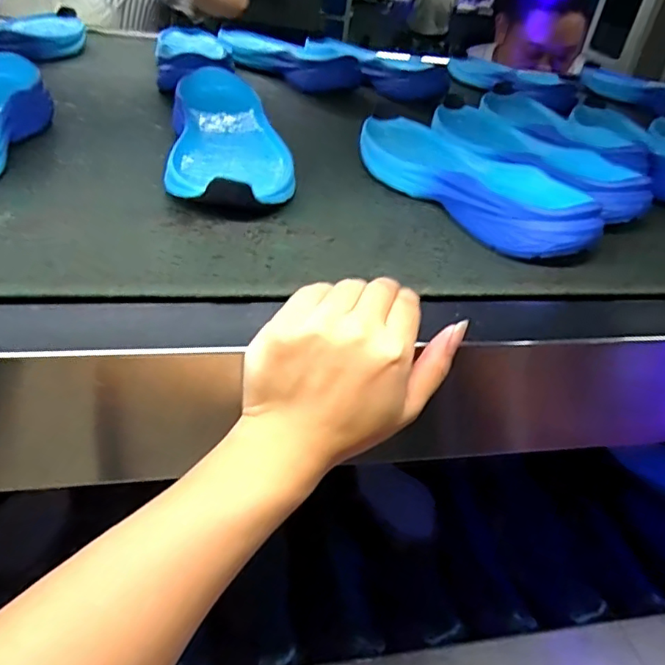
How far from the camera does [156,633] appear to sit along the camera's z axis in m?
0.21

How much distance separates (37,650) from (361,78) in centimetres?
72.3

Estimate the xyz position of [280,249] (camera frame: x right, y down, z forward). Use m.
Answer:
(-0.035, -0.056, 0.377)

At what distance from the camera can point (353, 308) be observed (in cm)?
28.2

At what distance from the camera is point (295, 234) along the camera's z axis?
398 mm

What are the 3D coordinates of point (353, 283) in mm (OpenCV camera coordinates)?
(11, -26, 298)

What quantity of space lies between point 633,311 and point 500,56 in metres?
1.19

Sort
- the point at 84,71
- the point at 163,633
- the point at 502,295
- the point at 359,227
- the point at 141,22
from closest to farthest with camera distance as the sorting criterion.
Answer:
the point at 163,633, the point at 502,295, the point at 359,227, the point at 84,71, the point at 141,22

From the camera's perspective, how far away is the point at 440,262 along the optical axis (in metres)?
0.39

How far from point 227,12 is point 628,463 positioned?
1.07 m

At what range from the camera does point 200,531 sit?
0.23 meters

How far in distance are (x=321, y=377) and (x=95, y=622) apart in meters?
0.13

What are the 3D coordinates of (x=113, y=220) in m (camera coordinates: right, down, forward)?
(-0.151, -0.077, 0.385)

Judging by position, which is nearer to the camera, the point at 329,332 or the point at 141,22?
the point at 329,332

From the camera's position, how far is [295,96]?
2.370 feet

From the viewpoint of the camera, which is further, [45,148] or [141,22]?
[141,22]

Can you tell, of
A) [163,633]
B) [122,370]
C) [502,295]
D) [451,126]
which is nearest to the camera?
[163,633]

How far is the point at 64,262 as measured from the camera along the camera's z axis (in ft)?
1.10

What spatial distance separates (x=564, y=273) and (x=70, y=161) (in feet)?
1.32

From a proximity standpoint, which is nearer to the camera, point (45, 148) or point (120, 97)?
point (45, 148)

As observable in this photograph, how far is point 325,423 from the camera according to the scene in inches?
10.61

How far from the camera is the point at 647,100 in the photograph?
2.909 feet

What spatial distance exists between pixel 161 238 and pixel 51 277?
75mm
